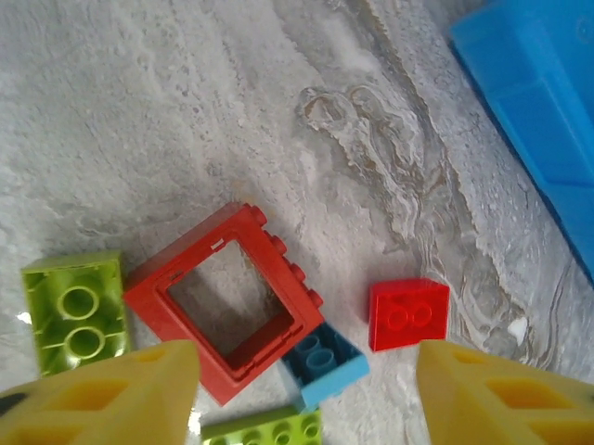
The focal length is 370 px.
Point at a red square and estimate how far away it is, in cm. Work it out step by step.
Location: (408, 315)
Edge pixels: (408, 279), (410, 345)
Span in pixels = √((410 - 408)² + (345 - 279)²) = 66 px
Physical span ≈ 3.5 cm
Distance from the camera = focal length × physical span / span in pixels = 370 × 3.5 / 66 = 19.6 cm
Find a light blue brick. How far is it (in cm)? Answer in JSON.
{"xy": [325, 362], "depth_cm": 17.1}
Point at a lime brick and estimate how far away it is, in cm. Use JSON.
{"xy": [74, 311], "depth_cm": 13.7}
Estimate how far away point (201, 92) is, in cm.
16.4
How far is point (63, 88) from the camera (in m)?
0.14
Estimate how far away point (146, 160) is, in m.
0.16
